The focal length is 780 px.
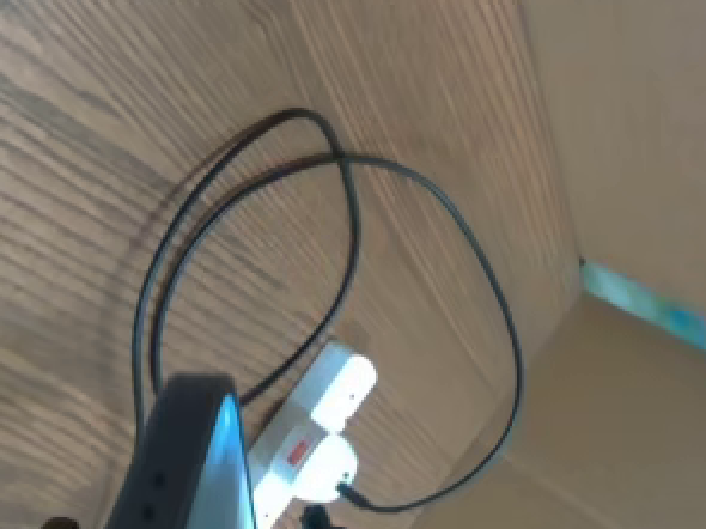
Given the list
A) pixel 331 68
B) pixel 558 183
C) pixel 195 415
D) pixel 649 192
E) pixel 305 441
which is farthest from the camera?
pixel 558 183

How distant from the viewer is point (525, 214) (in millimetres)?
730

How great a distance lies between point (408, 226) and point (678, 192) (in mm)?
229

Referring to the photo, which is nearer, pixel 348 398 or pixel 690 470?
pixel 348 398

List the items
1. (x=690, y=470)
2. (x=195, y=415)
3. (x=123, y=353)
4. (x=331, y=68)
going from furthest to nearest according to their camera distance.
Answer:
(x=690, y=470) → (x=331, y=68) → (x=123, y=353) → (x=195, y=415)

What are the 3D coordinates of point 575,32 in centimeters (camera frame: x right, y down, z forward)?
(14.5, -15.5, 56.0)

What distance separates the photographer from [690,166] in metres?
0.624

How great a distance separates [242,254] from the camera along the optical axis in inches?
17.78

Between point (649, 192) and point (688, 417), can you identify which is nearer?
point (649, 192)

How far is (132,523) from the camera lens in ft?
0.250

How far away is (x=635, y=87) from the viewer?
1.891ft

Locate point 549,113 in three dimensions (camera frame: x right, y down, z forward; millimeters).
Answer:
(154, -122, 673)

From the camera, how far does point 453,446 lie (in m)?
0.872

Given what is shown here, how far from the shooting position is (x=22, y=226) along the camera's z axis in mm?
324

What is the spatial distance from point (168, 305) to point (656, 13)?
0.335 metres

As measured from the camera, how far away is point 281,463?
1.752 feet

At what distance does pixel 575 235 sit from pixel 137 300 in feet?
1.854

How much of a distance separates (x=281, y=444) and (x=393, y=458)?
0.241 metres

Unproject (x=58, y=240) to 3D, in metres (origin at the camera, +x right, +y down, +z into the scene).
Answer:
(-0.136, -0.011, 0.343)

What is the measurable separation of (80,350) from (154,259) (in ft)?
0.207

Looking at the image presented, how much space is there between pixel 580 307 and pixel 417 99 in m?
0.512

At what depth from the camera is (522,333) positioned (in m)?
0.871
